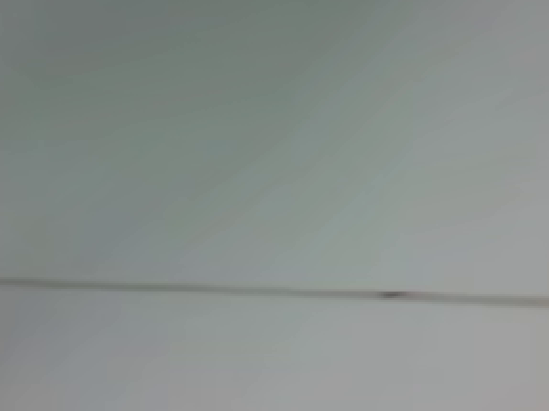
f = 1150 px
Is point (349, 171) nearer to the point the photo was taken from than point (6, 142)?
yep

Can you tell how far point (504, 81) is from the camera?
roughly 62.7 cm

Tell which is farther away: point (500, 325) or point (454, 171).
point (454, 171)

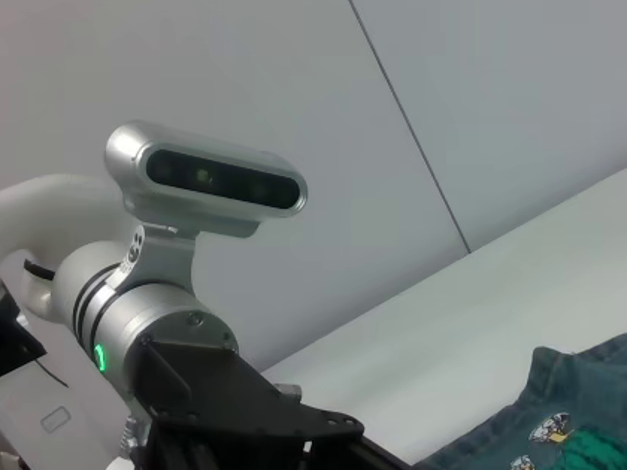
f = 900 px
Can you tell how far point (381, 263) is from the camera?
roughly 89.5 cm

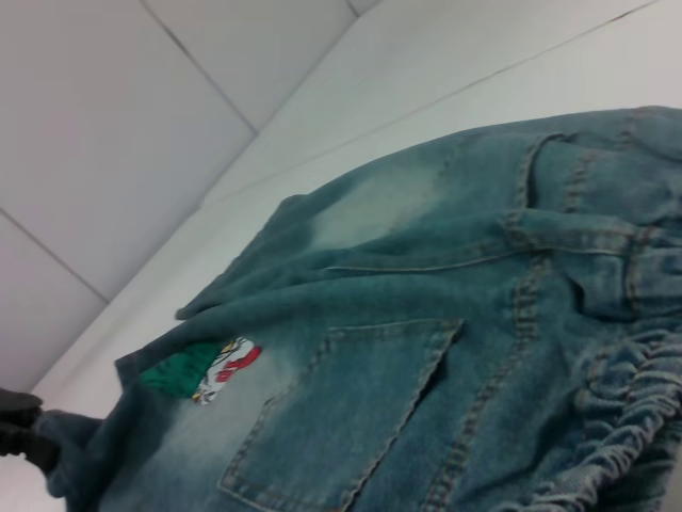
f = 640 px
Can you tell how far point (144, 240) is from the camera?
roughly 99.8 cm

